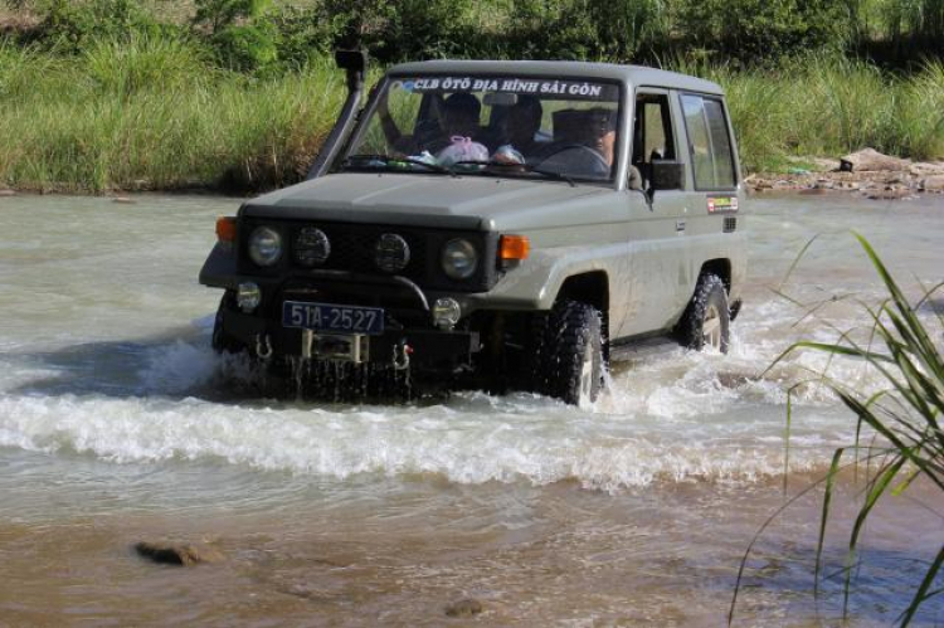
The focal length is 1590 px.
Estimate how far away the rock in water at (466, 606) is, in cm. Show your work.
Endpoints: (444, 609), (483, 606)
Real size ≈ 11.1 cm
Apparent size = √((483 − 444)² + (609 − 606)²) = 39 px
Distance from the camera = focal length × real size / apparent size = 1590 × 11.1 / 39 = 452.5 cm
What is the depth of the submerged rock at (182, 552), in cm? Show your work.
Endpoints: (134, 550), (221, 557)
Real size ≈ 27.3 cm
Apparent size = √((221 − 134)² + (557 − 550)²) = 87 px
Distance from the camera = focal length × real size / apparent size = 1590 × 27.3 / 87 = 498.9 cm
